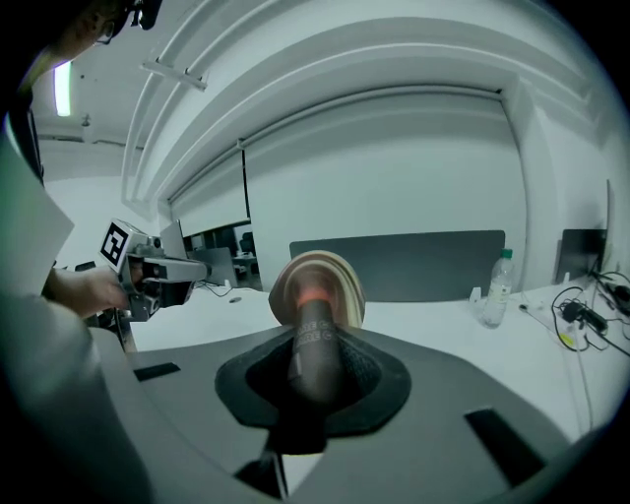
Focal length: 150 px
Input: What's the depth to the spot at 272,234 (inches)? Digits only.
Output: 37.8
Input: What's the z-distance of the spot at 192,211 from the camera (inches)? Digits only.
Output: 53.5
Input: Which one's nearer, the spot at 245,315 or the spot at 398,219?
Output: spot at 245,315
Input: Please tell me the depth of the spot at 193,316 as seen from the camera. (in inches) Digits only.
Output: 20.6
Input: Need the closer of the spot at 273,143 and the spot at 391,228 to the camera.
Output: spot at 391,228
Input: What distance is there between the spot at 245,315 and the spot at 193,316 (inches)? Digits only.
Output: 10.8
